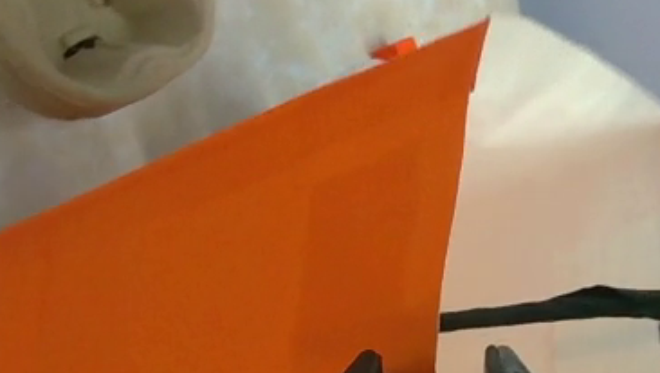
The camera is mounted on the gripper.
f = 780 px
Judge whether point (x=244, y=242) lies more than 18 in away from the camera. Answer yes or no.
no
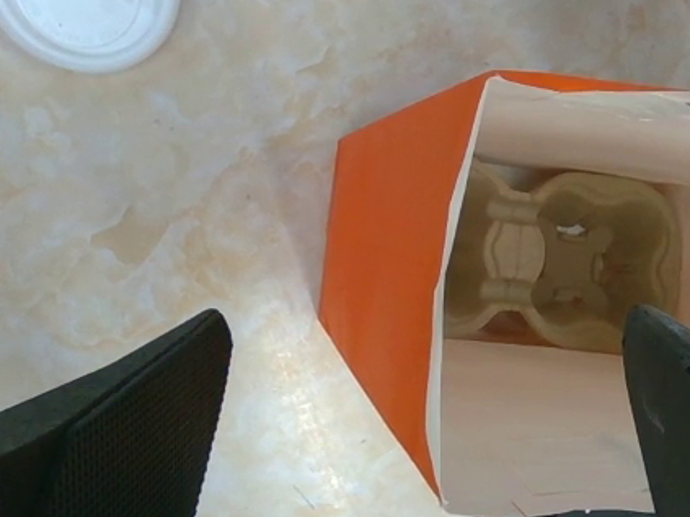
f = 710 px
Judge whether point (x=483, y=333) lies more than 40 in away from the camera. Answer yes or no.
no
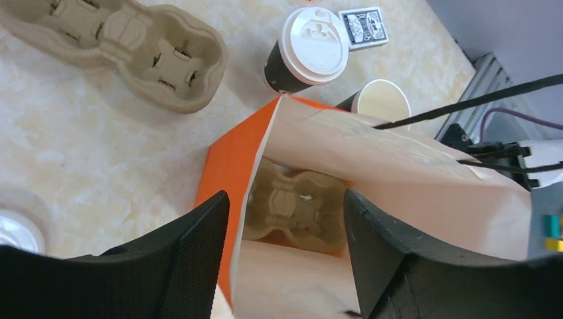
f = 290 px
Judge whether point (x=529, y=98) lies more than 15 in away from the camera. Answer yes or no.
yes
